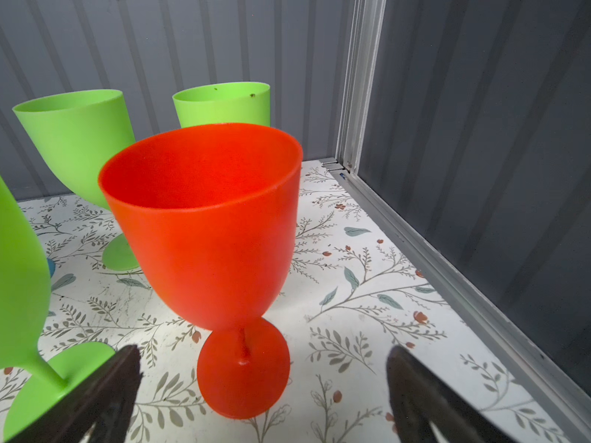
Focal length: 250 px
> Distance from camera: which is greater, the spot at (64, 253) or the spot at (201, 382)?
spot at (64, 253)
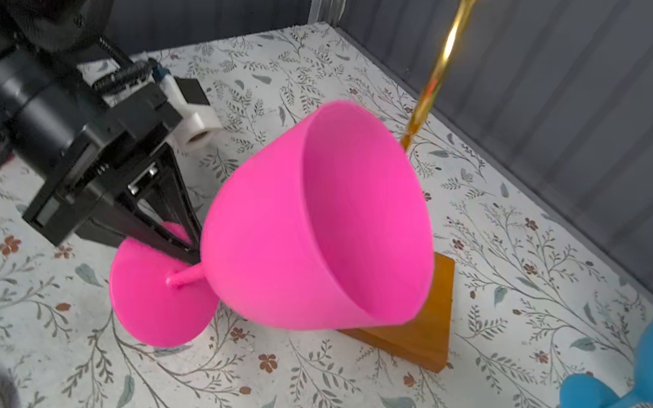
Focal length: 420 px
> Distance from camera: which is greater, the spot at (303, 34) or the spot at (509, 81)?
spot at (303, 34)
